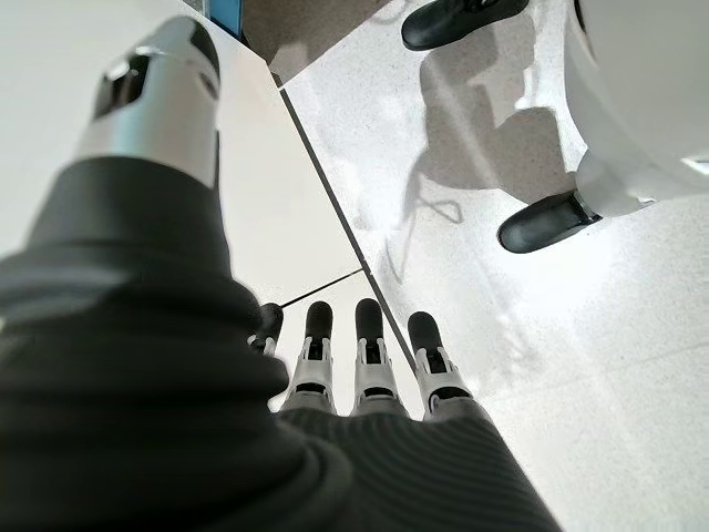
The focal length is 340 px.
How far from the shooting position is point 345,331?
1.467 ft

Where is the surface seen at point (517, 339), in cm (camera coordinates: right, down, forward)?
(30.7, 15.6, 58.5)

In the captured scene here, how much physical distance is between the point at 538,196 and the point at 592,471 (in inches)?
17.17

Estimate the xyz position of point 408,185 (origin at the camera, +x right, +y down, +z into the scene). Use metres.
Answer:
(0.139, -0.107, 0.628)

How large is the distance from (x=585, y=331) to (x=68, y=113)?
68.9 centimetres

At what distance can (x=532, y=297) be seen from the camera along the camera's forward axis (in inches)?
22.64

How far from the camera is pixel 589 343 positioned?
0.555 meters

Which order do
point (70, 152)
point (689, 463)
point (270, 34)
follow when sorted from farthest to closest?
point (270, 34)
point (689, 463)
point (70, 152)

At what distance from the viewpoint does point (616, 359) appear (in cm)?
54.6

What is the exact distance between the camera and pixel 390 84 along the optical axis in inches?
24.92

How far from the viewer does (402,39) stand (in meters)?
0.622

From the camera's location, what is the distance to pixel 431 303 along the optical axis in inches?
24.54

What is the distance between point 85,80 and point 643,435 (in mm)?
817

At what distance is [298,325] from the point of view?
1.207ft

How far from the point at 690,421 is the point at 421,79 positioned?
0.665 meters

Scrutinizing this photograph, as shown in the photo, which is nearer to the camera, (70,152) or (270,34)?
(70,152)

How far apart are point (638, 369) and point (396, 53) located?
635 mm

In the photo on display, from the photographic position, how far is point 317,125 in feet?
2.221

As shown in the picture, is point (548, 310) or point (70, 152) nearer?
point (70, 152)

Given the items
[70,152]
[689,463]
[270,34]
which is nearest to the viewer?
[70,152]

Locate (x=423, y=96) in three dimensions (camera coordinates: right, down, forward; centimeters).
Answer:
(16.1, -25.8, 61.6)

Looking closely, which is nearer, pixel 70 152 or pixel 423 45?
pixel 70 152

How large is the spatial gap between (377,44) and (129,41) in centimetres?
44.4
